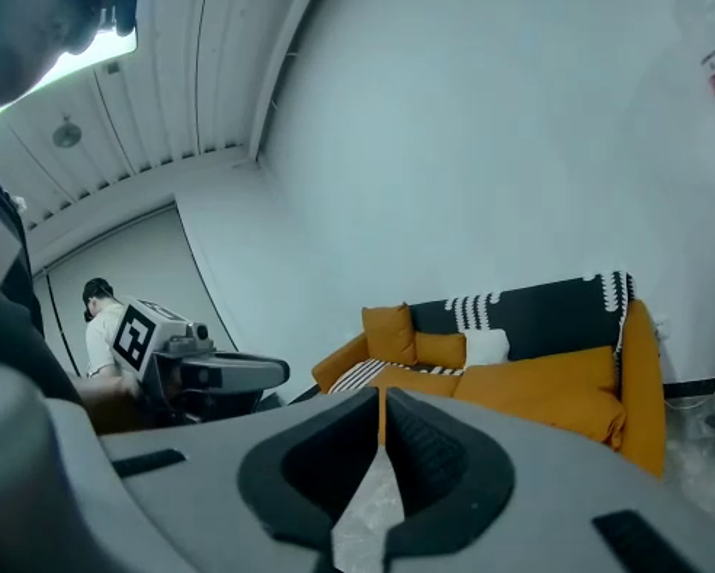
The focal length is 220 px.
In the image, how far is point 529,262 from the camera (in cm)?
72.6

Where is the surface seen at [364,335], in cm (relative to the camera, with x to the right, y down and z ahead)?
(4.8, 38.2, 169.6)

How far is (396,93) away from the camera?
84.4 cm

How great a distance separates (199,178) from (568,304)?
10.173 feet

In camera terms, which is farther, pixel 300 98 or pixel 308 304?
pixel 308 304

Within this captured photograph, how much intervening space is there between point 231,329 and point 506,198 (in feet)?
7.757

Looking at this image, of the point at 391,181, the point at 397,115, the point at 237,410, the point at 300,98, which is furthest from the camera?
the point at 300,98

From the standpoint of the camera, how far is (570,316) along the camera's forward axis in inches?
23.04

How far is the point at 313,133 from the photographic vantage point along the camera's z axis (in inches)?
57.48

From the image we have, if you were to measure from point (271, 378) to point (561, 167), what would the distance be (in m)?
0.954

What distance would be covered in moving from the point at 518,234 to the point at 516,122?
429 mm

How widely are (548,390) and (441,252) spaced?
0.788 metres

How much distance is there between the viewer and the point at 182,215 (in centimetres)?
188.1

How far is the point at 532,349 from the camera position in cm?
72.4

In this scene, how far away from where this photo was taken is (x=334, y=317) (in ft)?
8.059

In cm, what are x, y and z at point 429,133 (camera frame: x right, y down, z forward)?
(31.0, -69.2, 82.5)

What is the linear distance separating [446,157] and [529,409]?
974 millimetres

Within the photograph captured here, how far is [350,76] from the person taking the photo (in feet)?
3.211

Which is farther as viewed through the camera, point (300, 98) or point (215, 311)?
point (215, 311)

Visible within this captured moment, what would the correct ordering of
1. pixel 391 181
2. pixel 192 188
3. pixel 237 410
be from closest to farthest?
pixel 237 410 → pixel 391 181 → pixel 192 188

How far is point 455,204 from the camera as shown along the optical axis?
889 millimetres

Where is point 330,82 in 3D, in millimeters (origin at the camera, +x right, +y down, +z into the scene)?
(-210, -1320, 1111)

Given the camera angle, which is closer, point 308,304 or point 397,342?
point 397,342
